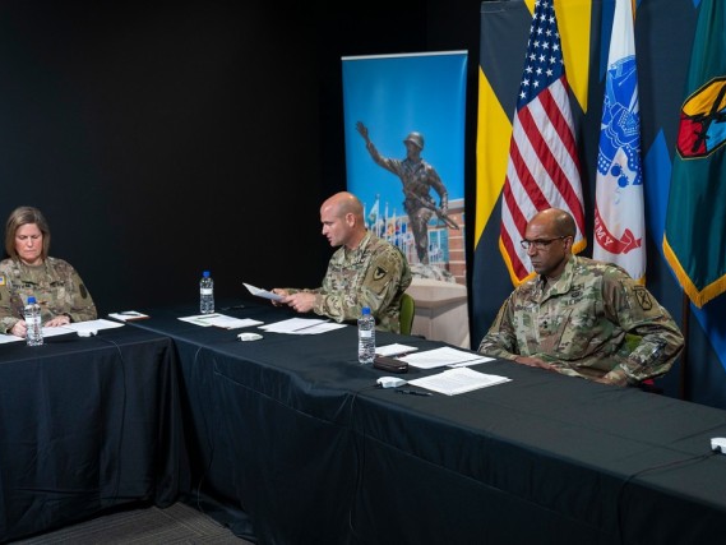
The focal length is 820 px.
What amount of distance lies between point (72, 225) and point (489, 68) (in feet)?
8.73

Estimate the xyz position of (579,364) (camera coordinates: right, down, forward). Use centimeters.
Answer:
(83, 35, 312)

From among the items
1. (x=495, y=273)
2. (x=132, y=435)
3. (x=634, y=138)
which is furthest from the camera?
(x=495, y=273)

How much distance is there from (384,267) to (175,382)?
1.11 meters

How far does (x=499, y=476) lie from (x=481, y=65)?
354 centimetres

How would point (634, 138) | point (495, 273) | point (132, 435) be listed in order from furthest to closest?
point (495, 273) → point (634, 138) → point (132, 435)

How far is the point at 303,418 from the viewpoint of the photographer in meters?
2.69

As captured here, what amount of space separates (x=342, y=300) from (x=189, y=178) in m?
1.83

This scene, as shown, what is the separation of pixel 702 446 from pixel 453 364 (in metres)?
1.03

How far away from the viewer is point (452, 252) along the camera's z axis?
17.3ft

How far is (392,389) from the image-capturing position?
2.51 meters

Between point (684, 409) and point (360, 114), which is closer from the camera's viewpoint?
point (684, 409)

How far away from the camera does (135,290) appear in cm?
500

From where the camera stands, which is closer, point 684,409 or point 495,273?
point 684,409

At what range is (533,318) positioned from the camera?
327cm

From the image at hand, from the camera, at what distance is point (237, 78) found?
17.7 ft

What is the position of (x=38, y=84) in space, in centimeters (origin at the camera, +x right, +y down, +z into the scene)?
(-180, -104, 454)

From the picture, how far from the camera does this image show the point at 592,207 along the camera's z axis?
471 cm

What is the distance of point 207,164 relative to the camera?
5278 millimetres

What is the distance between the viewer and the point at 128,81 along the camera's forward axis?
488cm

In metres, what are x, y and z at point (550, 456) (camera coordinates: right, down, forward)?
(0.43, 0.42, 1.90)

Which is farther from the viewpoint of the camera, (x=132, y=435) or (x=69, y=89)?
(x=69, y=89)

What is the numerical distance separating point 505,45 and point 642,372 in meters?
2.76
